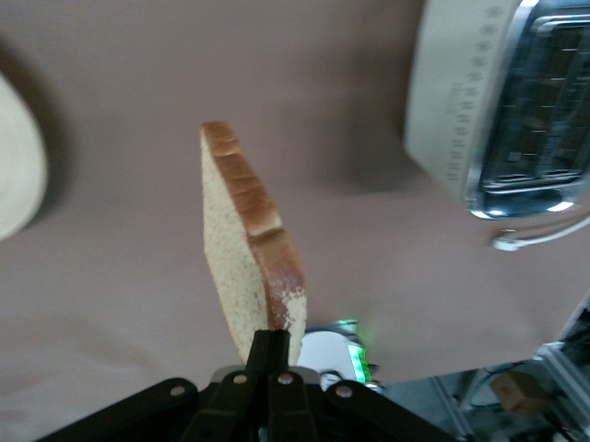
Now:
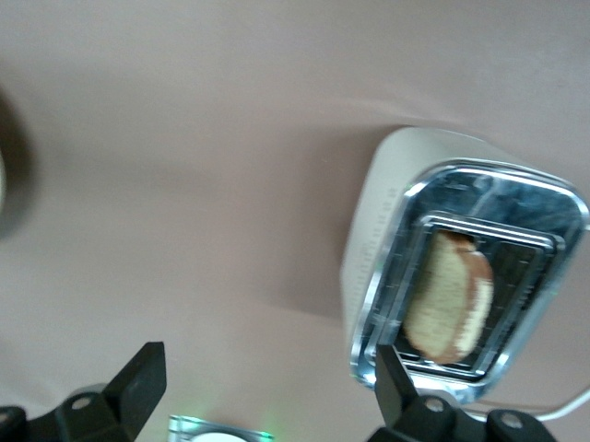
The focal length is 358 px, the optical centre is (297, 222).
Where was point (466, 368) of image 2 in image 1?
[564, 172]
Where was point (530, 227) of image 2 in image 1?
out of view
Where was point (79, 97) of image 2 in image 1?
[93, 17]
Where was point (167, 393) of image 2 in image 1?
[253, 315]
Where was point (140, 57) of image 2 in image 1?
out of view
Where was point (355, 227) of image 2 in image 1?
[419, 85]
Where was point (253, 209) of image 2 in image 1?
[309, 99]
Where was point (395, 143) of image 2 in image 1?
out of view
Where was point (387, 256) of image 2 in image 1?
[506, 74]
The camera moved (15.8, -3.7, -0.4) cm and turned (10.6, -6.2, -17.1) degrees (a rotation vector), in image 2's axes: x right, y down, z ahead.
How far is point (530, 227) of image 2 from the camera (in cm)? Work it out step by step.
In image 1: out of view, so can't triangulate
Depth by eye ≈ 27.5 cm
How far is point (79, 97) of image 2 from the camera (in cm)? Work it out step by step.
In image 1: (93, 17)
Lens distortion: small
Without the rotation = (93, 17) rotated by (-10.6, 6.2, 17.1) degrees = (206, 66)
Disparity in x = 206 - 79 = 127 px
Pixels from centre = 206 - 297 = -91 px
Depth = (focal length × move right - pixels from centre × move ahead) / disparity = (358 × 15.8 - (-91) × (-0.4)) / 127 = (5656.4 - 36.4) / 127 = 5620 / 127 = 44.3 cm
